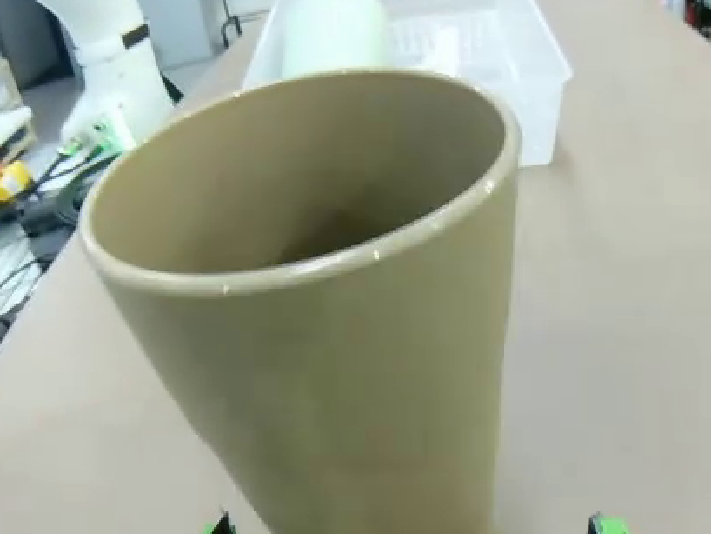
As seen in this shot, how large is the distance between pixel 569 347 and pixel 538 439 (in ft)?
0.185

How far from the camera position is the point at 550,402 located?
0.256 m

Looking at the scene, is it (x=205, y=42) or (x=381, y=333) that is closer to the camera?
(x=381, y=333)

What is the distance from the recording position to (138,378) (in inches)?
12.41

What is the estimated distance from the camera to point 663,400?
243 mm

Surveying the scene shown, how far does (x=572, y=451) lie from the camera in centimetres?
23.4

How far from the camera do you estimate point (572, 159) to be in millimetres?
423

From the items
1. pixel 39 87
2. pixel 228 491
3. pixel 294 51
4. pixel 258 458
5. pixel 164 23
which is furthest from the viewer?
pixel 39 87

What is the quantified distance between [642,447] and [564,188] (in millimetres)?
206

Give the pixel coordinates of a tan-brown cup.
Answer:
(318, 336)

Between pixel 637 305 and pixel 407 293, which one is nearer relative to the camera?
pixel 407 293

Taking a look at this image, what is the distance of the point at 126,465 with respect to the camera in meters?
0.269

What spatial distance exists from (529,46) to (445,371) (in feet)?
1.380

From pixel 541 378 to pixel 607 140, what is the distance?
247 millimetres

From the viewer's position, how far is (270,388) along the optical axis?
99 mm

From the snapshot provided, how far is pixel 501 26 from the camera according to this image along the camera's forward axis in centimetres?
58.5

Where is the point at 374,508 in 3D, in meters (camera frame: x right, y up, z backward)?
(0.003, -0.050, -0.125)

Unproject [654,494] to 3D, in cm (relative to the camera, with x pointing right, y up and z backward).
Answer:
(11.2, -8.5, -20.9)
